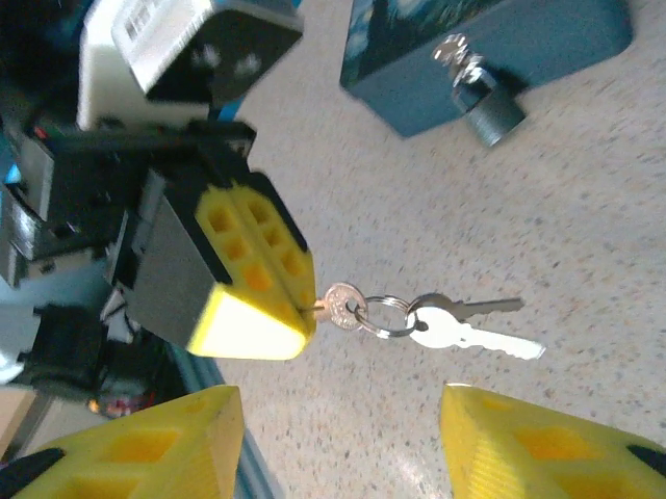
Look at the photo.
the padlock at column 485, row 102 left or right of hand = right
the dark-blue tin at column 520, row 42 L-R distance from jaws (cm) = right: 11
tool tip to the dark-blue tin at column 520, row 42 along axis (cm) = 20
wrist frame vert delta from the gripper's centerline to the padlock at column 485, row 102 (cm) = up: 4
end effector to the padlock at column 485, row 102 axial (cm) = 21
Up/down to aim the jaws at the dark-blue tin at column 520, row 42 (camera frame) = up
